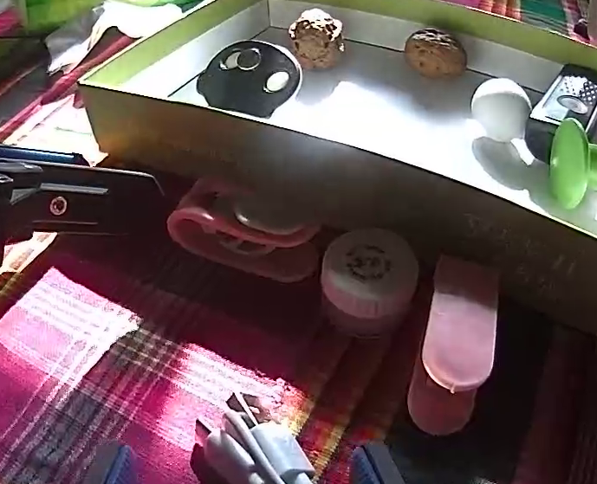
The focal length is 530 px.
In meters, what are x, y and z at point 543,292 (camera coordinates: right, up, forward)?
(0.073, -0.013, 0.145)

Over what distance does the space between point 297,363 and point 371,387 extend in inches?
0.85

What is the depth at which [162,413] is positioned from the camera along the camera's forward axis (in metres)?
0.134

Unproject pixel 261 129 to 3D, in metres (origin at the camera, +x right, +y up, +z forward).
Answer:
(-0.011, 0.035, 0.162)

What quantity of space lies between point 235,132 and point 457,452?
11.5 centimetres

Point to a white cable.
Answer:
(286, 475)

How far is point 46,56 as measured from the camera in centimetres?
30.9

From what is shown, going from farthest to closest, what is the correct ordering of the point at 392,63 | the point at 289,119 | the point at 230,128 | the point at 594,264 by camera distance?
the point at 392,63 → the point at 289,119 → the point at 230,128 → the point at 594,264

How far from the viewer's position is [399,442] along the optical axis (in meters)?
0.127

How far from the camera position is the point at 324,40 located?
0.786 ft

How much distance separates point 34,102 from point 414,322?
23.5 cm

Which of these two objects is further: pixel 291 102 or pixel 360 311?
pixel 291 102

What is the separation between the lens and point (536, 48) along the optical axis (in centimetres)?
23.2

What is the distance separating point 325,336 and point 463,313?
0.042 metres

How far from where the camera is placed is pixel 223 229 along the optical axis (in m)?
0.157

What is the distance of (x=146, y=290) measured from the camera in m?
0.165

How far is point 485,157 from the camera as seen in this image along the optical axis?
206mm

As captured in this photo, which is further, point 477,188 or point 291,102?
point 291,102
